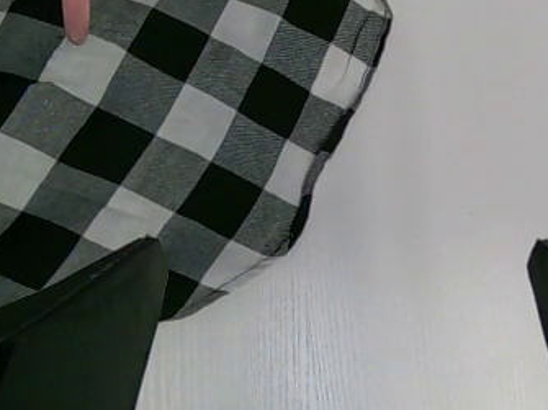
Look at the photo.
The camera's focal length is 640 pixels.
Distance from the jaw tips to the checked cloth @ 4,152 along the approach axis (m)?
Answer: Approx. 0.167 m.
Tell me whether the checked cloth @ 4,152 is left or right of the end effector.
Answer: Left, no doubt.
